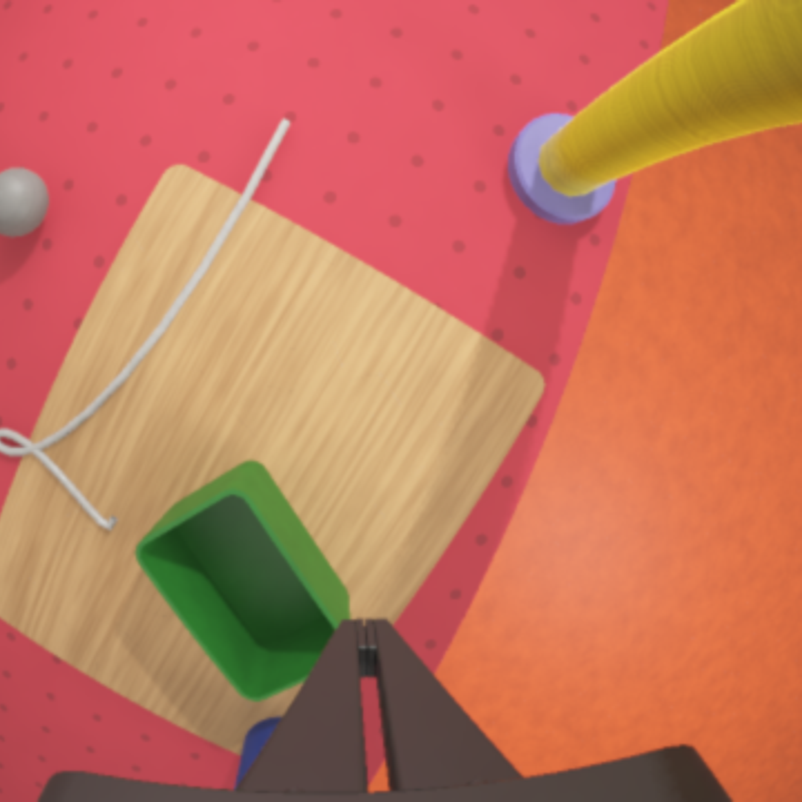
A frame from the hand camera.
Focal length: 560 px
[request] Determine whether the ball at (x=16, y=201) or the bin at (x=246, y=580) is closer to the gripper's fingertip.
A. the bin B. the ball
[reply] A
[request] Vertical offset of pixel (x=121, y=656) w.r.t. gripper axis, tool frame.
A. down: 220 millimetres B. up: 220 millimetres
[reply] A
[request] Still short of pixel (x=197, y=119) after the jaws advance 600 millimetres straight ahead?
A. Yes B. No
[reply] B
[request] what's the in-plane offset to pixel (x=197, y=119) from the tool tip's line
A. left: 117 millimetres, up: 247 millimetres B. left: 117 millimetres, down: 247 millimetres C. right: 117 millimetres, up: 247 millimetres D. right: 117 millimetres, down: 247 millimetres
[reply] A
